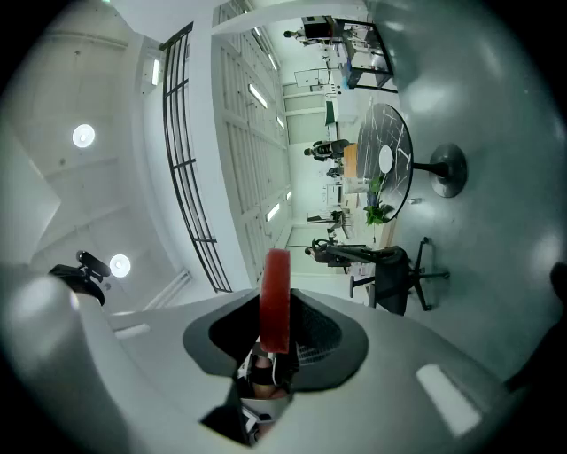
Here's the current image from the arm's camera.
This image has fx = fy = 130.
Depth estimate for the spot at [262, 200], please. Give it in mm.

~3962 mm.

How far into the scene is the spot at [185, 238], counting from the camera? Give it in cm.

~308.3 cm.

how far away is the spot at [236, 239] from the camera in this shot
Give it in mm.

~2237 mm.

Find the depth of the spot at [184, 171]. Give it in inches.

~83.0 in.

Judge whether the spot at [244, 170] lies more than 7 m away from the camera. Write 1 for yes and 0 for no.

0

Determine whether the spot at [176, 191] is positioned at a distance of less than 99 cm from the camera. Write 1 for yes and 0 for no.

0

